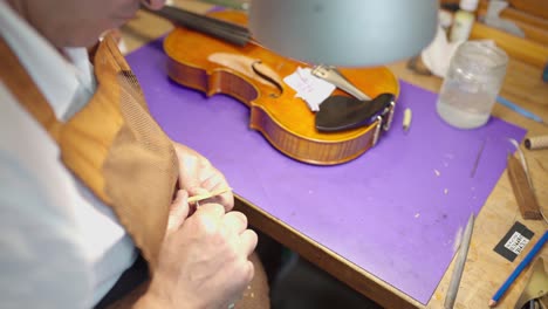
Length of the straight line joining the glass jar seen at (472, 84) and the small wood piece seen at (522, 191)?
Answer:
Straight line: 16.9 centimeters.
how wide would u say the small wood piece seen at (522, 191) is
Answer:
2.4 centimeters wide.
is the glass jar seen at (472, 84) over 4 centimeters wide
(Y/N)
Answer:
Y
